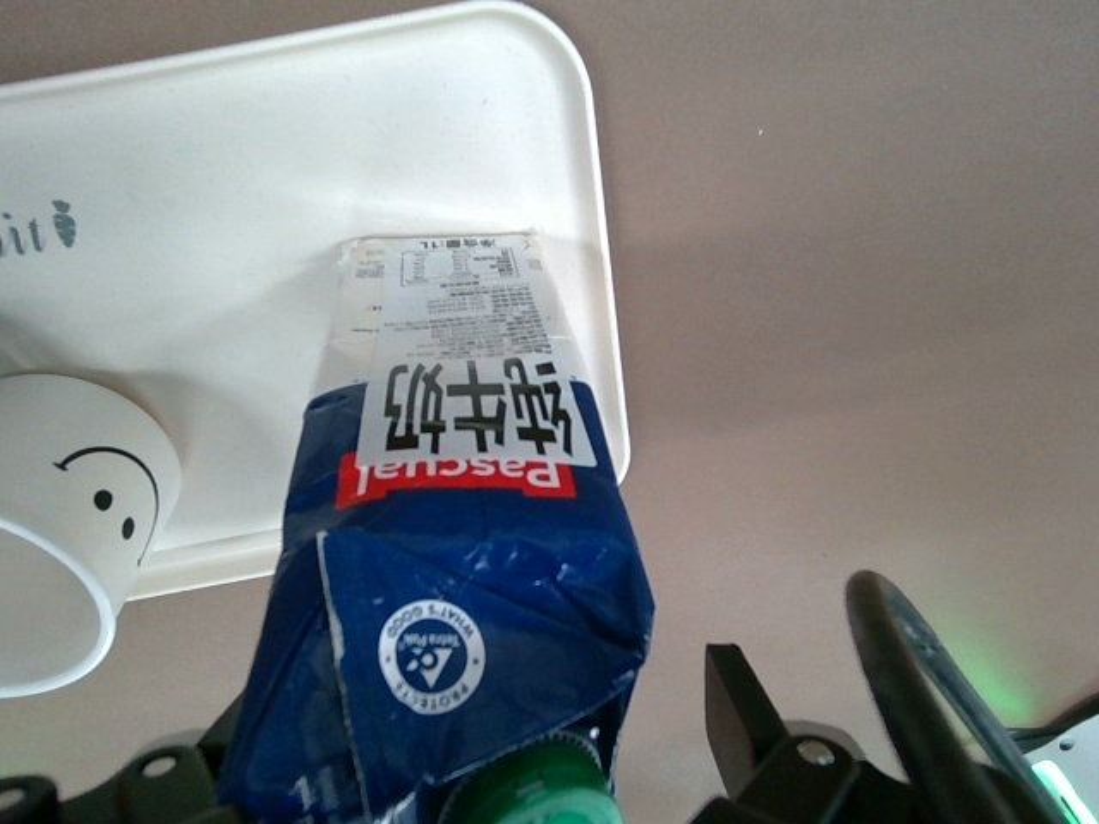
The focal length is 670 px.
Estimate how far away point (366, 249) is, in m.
0.246
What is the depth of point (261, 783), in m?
0.092
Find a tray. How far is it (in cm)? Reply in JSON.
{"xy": [258, 189], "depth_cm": 23.9}
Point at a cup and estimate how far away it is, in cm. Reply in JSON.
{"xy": [67, 515], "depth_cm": 21.9}
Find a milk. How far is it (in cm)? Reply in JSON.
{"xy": [457, 515], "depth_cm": 11.6}
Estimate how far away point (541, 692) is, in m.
0.104
